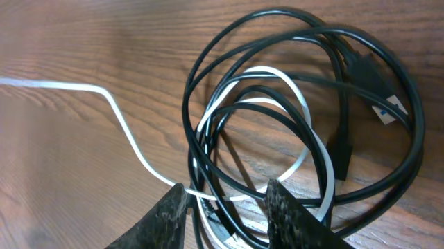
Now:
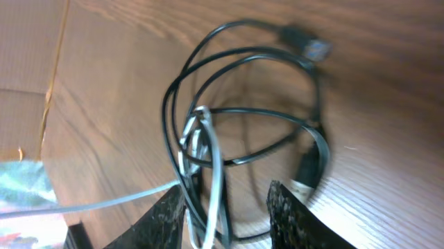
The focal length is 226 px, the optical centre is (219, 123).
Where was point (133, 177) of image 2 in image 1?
[28, 222]
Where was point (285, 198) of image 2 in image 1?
on the gripper
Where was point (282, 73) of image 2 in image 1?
[96, 119]
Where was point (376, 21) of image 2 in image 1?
[124, 84]
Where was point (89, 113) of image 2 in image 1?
out of view
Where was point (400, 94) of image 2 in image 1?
[135, 120]
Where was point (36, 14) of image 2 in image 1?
out of view
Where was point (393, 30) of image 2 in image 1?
[129, 88]
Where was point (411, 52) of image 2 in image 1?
[135, 98]
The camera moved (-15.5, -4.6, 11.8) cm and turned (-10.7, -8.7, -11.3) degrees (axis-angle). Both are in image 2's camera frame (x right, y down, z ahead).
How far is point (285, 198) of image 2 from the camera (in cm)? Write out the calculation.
Same point in image 1: it moves with the camera, so can't triangulate
Depth ≈ 7.5 cm
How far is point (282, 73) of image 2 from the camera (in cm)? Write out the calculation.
Same point in image 1: (96, 119)
Lens distortion: small
With the camera's turn undone = (96, 119) rotated by (10.7, 8.7, 11.3) degrees = (141, 58)
Shift in x = 141 - 282 = -141 px
Pixels from centre = 141 - 219 = -78 px
Depth = (focal length × move right - pixels from centre × move ahead) / shift = (226 × (-15.5) - (-78) × 11.8) / (-141) = (-3503 - (-920.4)) / (-141) = -2582.6 / (-141) = 18.3 cm
